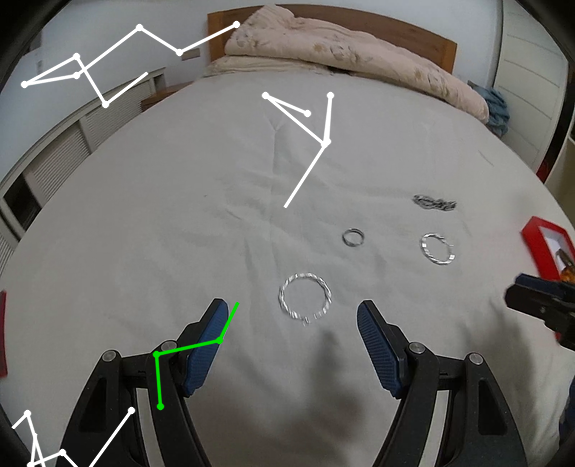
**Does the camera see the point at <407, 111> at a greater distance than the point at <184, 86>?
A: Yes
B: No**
B

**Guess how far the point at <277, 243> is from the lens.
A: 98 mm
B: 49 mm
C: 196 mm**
C

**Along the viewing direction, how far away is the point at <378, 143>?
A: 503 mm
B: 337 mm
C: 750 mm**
B

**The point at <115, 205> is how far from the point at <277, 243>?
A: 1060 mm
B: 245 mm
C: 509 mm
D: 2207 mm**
B

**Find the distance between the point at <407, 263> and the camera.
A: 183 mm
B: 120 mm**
A

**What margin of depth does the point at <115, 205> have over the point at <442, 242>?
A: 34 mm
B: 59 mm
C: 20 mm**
A

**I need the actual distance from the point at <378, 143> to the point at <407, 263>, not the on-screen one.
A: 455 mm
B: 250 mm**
B

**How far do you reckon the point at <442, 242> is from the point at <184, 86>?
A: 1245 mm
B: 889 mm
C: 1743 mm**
C

